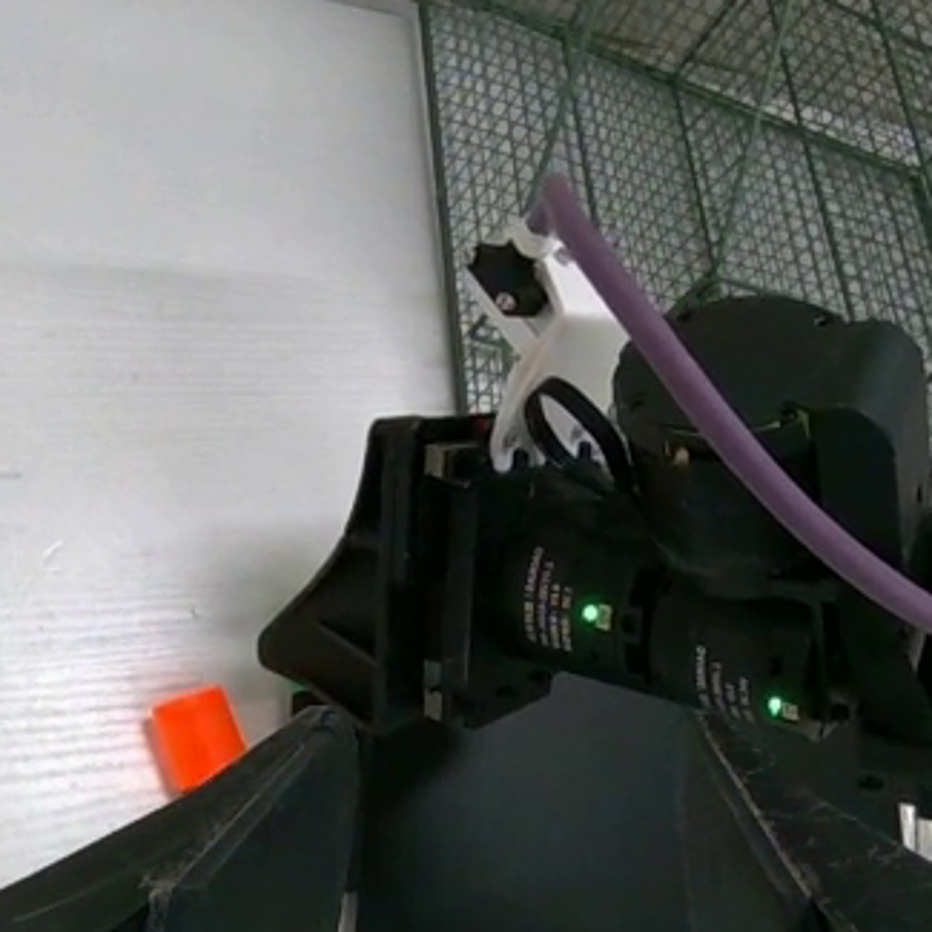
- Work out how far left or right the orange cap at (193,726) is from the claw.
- left 11.9cm
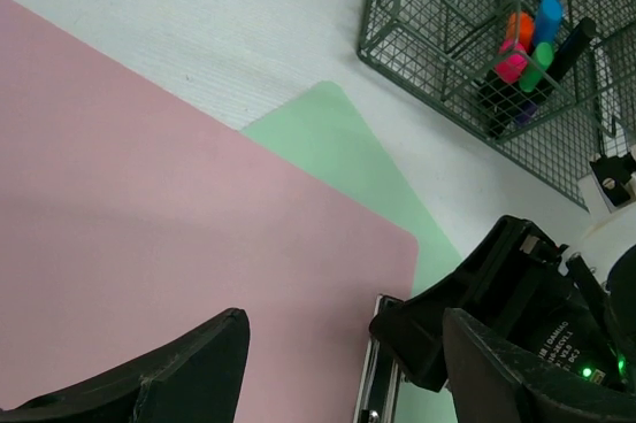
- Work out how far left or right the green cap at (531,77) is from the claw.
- right 14.7cm
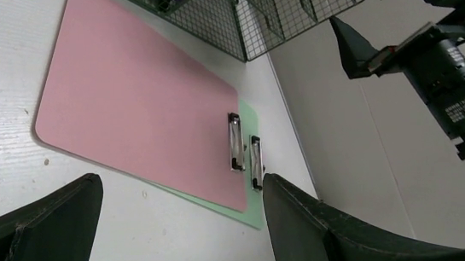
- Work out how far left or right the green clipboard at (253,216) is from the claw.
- right 9.4cm
